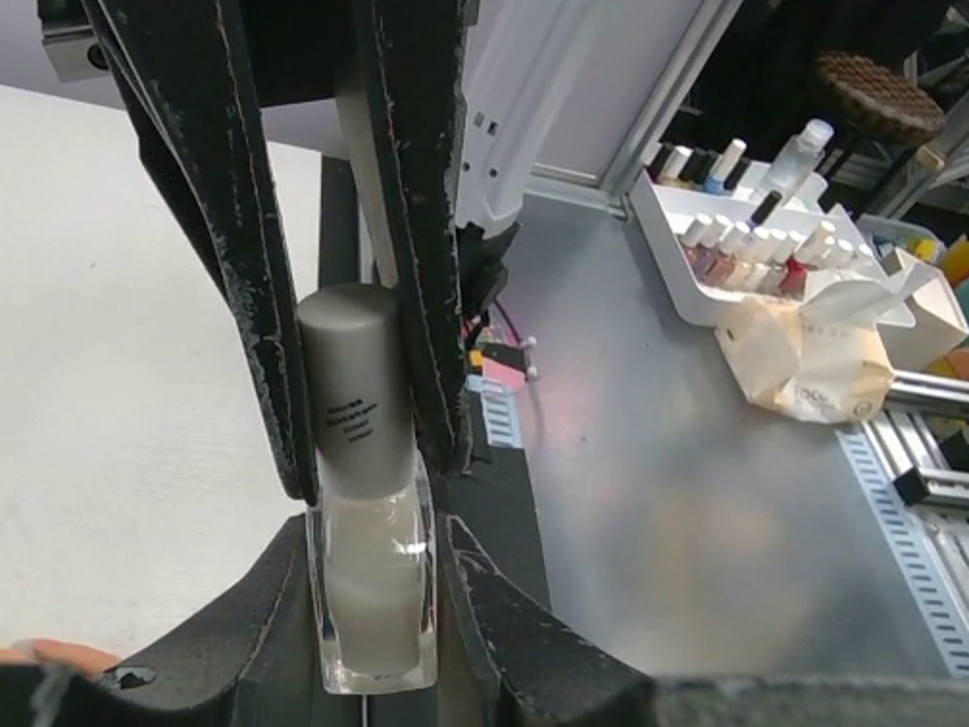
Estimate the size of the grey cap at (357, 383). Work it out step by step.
True size ~ 3.3 cm
Endpoints: (343, 285), (374, 498)
Apparent size = sqrt((374 - 343)**2 + (498 - 285)**2) = 215 px
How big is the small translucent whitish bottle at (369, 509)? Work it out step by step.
True size ~ 7.0 cm
Endpoints: (360, 284), (378, 694)
Apparent size = sqrt((378 - 360)**2 + (694 - 284)**2) = 410 px
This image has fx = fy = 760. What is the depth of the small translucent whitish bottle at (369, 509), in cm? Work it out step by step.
Depth = focal length * true size / apparent size = 760 * 7.0 / 410 = 13.0 cm
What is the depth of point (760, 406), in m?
0.703
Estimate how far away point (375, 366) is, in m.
0.109
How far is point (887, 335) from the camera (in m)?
0.777
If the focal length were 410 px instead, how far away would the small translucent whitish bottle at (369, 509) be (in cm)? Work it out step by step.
Depth = focal length * true size / apparent size = 410 * 7.0 / 410 = 7.0 cm
